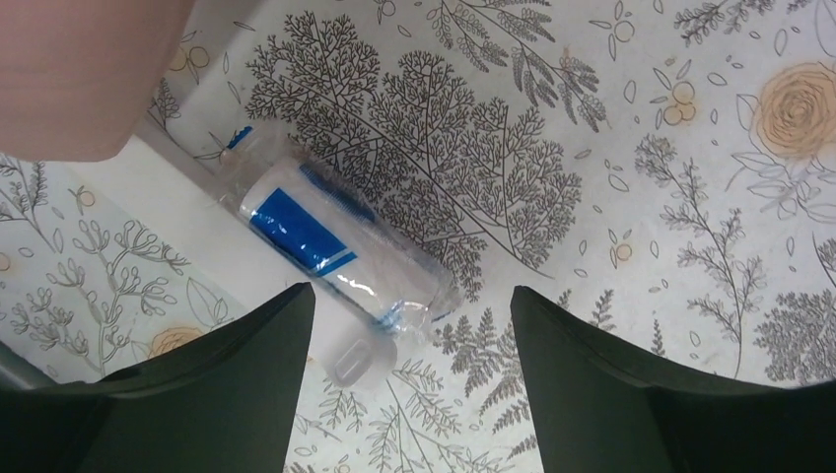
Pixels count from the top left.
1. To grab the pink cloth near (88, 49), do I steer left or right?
Left.
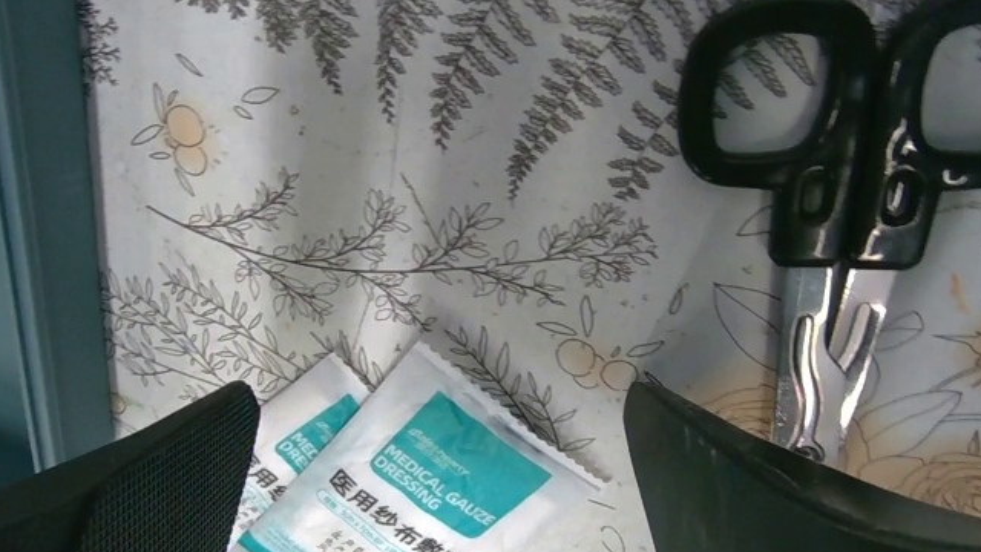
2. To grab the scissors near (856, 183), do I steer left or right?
Right.
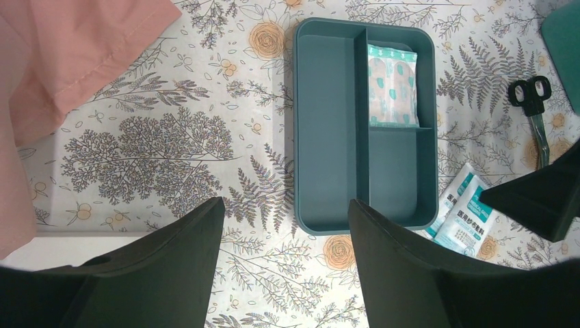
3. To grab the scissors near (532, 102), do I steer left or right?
Right.
